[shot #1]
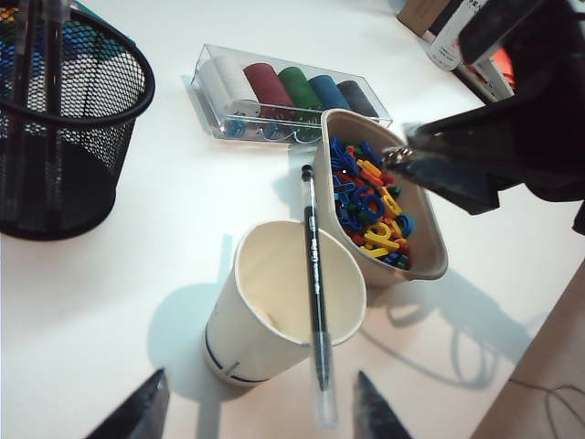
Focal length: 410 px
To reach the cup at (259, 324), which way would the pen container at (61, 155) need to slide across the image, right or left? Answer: right
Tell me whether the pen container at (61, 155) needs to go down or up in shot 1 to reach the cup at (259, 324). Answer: down
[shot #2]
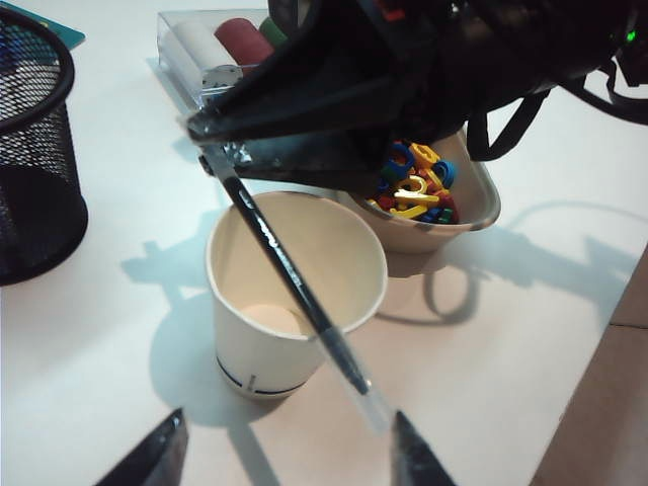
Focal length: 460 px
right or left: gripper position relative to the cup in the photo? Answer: right
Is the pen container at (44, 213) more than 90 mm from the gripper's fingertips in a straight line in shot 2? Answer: yep
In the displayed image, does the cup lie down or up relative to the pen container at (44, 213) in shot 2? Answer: down
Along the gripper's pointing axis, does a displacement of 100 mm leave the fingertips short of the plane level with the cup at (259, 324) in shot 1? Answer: nope
